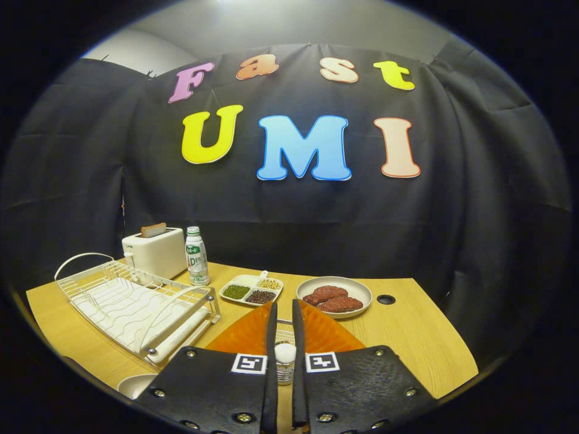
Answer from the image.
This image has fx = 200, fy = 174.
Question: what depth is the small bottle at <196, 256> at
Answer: About 50.6 centimeters.

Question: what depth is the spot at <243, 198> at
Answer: About 75.4 centimeters.

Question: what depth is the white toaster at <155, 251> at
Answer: About 46.6 centimeters.

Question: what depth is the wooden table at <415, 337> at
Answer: About 27.4 centimeters.

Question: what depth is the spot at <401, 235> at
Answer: About 68.3 centimeters.

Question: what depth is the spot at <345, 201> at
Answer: About 71.1 centimeters.

